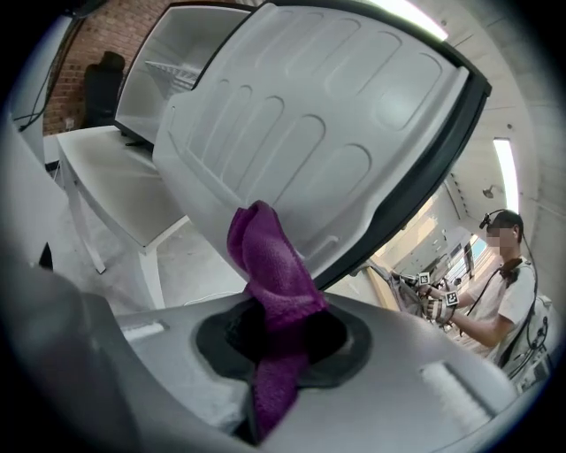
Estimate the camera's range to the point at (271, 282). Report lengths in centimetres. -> approximately 8.3 centimetres
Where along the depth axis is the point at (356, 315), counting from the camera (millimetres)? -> approximately 65 millimetres
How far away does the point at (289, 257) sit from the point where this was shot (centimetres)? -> approximately 9.2 centimetres
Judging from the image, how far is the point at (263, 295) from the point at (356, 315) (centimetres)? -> approximately 5.9 centimetres
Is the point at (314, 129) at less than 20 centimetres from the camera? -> yes
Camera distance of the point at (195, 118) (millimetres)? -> approximately 158 millimetres
